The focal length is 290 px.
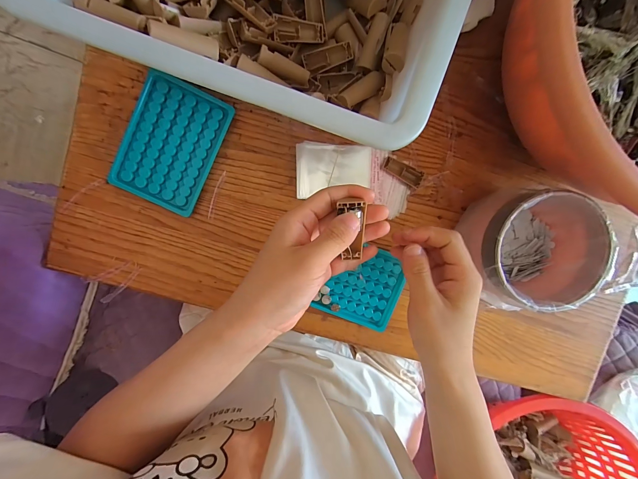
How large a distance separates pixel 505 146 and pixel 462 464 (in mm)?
330

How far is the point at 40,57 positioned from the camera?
0.777 m

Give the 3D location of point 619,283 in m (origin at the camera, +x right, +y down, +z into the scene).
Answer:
(0.377, 0.055, 0.365)

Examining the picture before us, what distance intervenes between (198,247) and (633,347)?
721 mm

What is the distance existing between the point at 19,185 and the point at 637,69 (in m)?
0.810

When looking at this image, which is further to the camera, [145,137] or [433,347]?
[145,137]

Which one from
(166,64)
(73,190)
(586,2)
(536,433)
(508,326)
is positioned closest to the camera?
(166,64)

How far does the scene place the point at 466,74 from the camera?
0.331 m

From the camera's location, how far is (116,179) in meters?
0.318

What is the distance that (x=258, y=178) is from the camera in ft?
1.102

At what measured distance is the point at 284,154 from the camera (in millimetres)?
334

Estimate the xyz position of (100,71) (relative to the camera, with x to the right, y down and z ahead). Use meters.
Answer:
(-0.230, -0.176, 0.306)

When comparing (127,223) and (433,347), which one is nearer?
(433,347)

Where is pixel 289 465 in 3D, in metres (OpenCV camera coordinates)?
(-0.020, 0.154, 0.199)

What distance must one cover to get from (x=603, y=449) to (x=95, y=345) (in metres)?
0.785

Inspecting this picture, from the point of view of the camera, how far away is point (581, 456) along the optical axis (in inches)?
18.59

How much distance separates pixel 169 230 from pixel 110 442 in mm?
204

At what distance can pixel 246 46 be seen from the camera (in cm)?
26.9

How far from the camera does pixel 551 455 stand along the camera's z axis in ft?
1.423

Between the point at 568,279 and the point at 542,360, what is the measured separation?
13.6 centimetres

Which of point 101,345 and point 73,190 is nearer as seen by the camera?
point 73,190

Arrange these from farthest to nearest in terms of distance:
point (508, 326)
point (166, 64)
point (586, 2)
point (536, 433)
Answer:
point (536, 433), point (508, 326), point (586, 2), point (166, 64)

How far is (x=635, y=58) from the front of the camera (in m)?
0.247
